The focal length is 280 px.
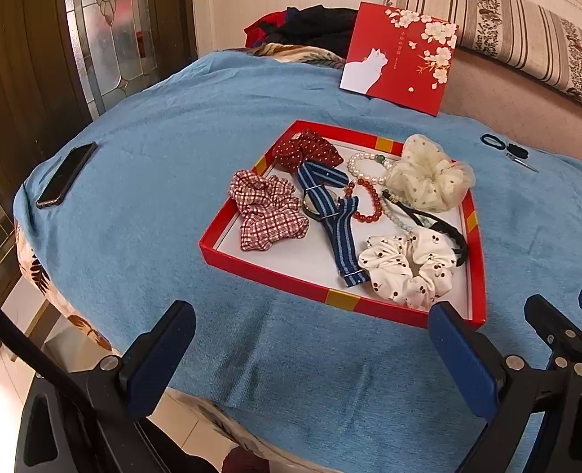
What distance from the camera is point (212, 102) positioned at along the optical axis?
511mm

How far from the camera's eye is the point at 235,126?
444 millimetres

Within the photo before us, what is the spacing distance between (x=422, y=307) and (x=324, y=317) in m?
0.08

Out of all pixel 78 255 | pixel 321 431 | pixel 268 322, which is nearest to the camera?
pixel 321 431

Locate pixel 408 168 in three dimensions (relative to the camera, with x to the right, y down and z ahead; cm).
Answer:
(14.8, -8.6, 31.9)

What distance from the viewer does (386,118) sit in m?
0.48

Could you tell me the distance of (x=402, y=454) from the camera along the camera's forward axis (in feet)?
0.49

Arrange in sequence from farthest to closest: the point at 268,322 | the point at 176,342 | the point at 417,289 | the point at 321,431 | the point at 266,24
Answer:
1. the point at 266,24
2. the point at 268,322
3. the point at 417,289
4. the point at 321,431
5. the point at 176,342

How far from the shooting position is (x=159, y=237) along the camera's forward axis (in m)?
0.29

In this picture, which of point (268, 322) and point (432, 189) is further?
point (432, 189)

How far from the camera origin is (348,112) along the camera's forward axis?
48.5 centimetres

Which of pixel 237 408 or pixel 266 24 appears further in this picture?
pixel 266 24

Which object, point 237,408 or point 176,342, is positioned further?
point 237,408

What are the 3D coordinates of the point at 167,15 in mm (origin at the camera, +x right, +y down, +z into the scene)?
(-548, -909, 795)

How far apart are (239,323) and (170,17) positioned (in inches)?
49.17

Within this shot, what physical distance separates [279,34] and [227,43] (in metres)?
0.47

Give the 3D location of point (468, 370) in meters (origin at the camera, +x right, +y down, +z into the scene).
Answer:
(0.055, 0.044, 0.067)

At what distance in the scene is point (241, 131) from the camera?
430mm

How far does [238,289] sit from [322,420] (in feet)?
0.45

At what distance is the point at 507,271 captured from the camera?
251 mm

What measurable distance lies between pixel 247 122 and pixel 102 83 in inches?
30.66

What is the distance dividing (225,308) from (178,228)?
11.6 centimetres

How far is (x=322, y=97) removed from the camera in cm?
53.6
